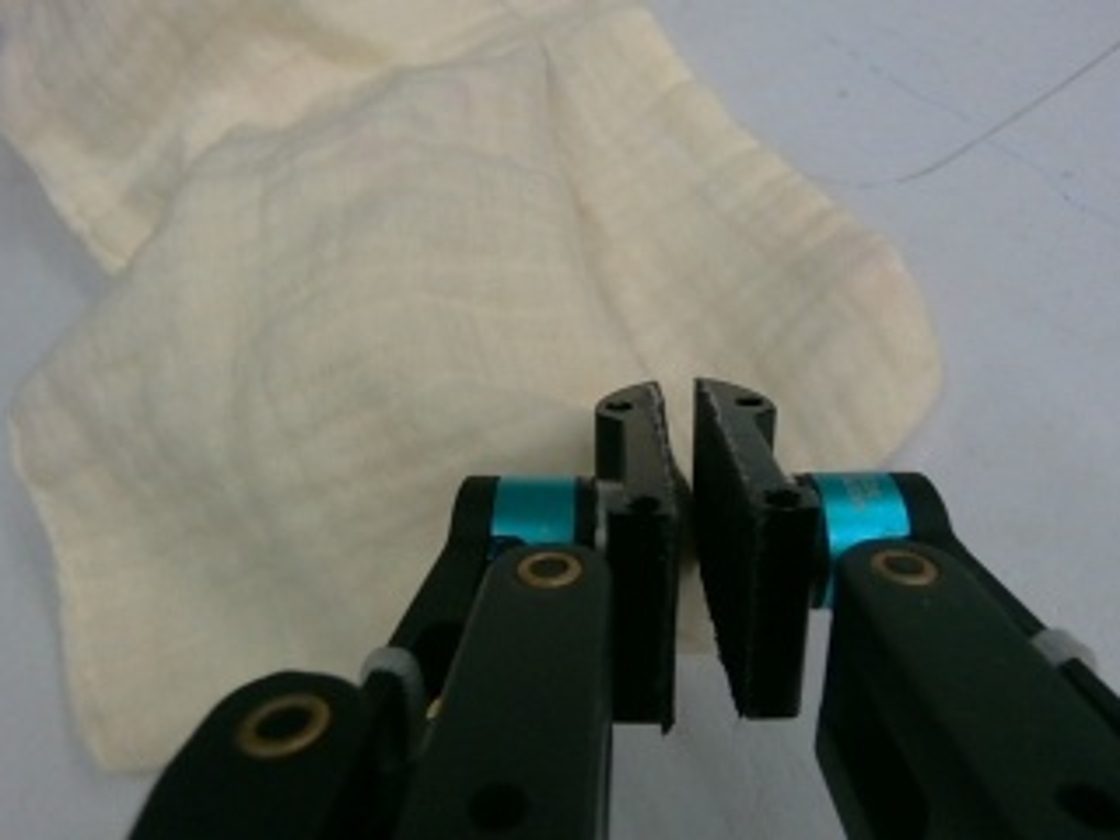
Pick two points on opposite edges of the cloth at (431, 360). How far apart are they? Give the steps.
Real span ≈ 16.7 cm
Edges: (23, 387), (927, 329)
Span in the image = sqrt((927 - 23)^2 + (387 - 329)^2) = 906 px
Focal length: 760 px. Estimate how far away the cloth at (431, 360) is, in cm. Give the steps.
Depth = focal length * real span / span in the image = 760 * 16.7 / 906 = 14.0 cm
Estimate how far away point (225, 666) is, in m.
0.111
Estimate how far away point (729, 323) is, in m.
0.145
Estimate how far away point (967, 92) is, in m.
0.165
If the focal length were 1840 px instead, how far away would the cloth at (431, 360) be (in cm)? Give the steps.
Depth = focal length * real span / span in the image = 1840 * 16.7 / 906 = 33.9 cm
